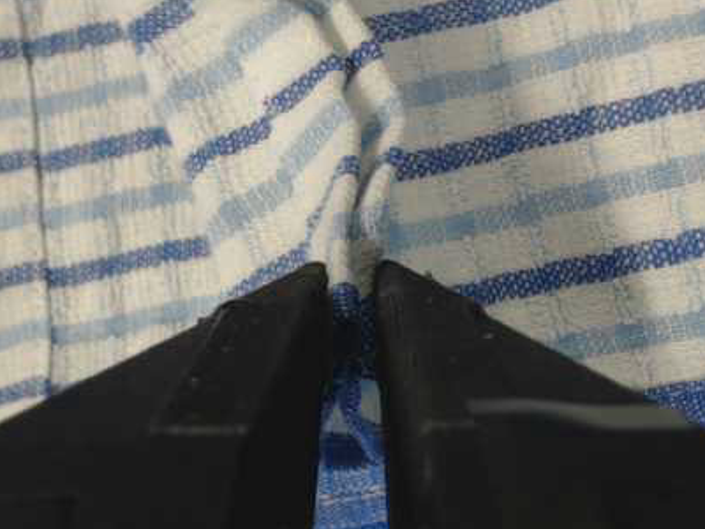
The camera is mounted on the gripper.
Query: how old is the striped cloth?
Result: Can't tell from a photo.
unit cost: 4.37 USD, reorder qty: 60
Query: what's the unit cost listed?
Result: 4.37 USD
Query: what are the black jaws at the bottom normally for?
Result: They're for gripping and holding objects.
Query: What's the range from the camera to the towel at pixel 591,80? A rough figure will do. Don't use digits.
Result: two hundred twenty-two millimetres
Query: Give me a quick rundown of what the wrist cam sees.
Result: Two black gripper fingers come in from the bottom and are closed on a bunched-up fold of fabric. The fabric is off-white with dark and light blue stripes, and it fills the rest of the view.
